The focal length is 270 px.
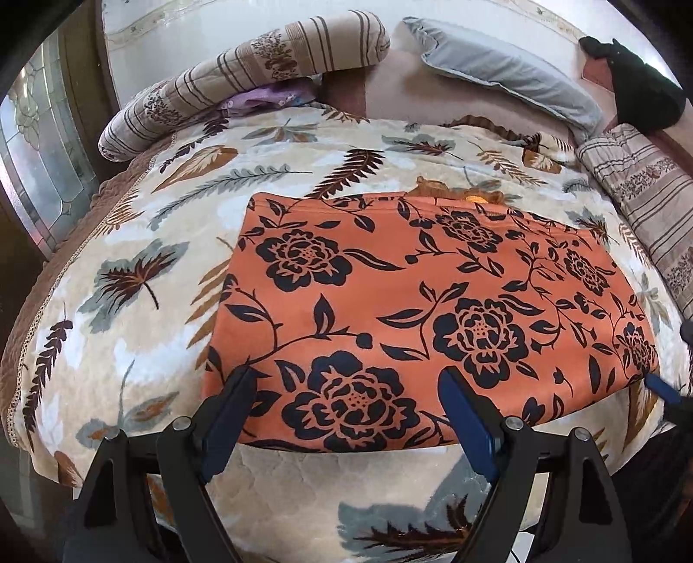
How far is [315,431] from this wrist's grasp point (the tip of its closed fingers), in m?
0.045

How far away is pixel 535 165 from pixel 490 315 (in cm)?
55.4

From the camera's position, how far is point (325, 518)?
126mm

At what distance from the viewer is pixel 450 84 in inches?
17.79

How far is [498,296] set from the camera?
19.2 centimetres

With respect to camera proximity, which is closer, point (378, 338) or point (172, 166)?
point (378, 338)

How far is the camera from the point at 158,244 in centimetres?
26.4

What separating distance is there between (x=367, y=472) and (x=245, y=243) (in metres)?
0.203

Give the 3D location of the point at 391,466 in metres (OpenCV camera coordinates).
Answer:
(0.030, 0.110, 0.145)

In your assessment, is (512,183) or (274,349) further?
(512,183)

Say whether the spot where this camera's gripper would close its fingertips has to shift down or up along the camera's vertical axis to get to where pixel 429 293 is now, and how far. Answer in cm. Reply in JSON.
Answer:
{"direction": "up", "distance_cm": 3.7}

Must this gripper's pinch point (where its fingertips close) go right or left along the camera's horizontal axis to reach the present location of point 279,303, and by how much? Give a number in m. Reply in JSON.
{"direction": "left", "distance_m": 0.046}

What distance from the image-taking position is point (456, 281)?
203mm

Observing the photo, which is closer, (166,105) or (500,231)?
(500,231)

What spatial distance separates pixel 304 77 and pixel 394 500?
29.14 inches

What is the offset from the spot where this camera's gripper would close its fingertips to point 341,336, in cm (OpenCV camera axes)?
(-0.2, -0.9, 4.2)

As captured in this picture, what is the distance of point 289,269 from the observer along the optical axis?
0.664ft

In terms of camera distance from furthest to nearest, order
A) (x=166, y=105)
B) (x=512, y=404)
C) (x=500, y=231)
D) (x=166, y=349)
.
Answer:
1. (x=166, y=105)
2. (x=500, y=231)
3. (x=166, y=349)
4. (x=512, y=404)

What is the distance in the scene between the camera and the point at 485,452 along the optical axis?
0.063 m

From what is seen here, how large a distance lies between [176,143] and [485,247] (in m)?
0.666

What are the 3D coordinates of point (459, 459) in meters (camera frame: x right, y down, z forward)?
(0.078, 0.110, 0.144)

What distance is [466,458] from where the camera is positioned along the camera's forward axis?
0.144 meters

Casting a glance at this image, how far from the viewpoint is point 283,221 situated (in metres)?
0.249

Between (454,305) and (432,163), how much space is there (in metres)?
0.314

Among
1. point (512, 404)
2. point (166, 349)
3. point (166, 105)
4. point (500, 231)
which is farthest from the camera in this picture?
point (166, 105)

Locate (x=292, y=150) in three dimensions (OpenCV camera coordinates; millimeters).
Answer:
(-91, -254, 403)

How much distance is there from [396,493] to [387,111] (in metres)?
0.689
